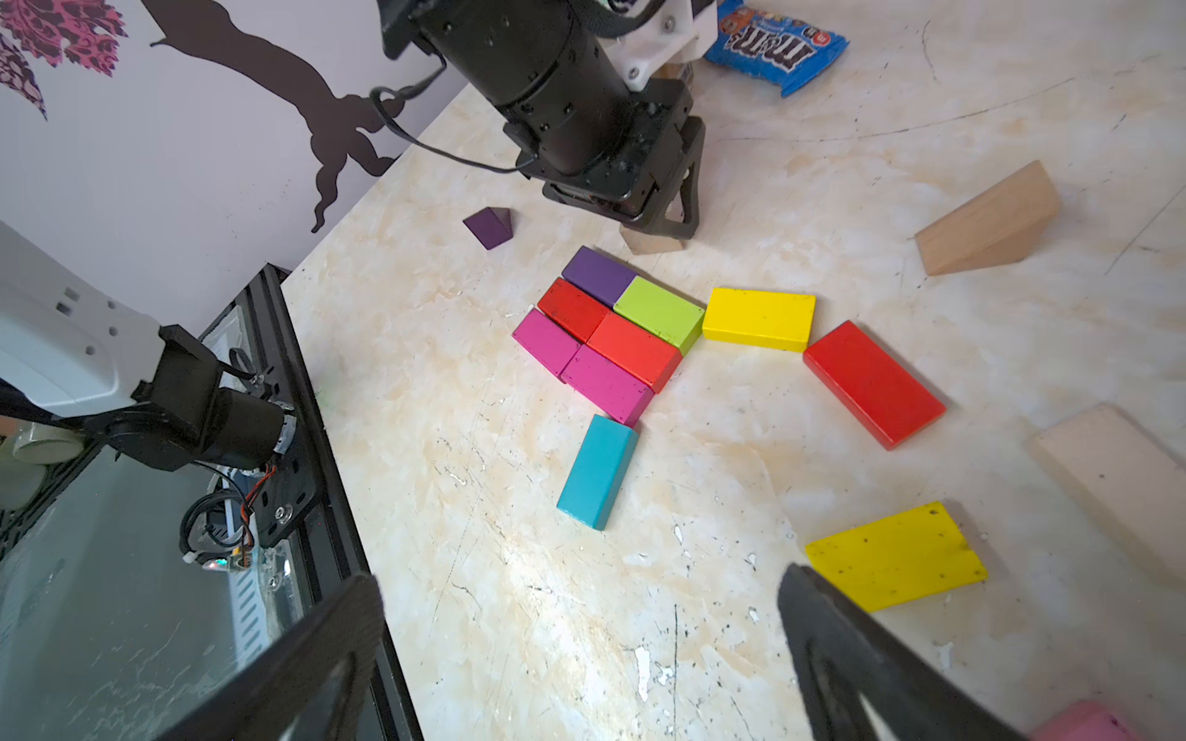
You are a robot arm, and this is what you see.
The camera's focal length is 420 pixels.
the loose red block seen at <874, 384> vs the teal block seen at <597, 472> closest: loose red block
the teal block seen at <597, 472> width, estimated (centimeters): 3.2
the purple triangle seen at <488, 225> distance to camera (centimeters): 39.1
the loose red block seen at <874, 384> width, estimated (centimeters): 3.4
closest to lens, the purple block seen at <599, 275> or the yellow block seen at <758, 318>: yellow block
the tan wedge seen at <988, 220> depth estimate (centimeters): 21.5
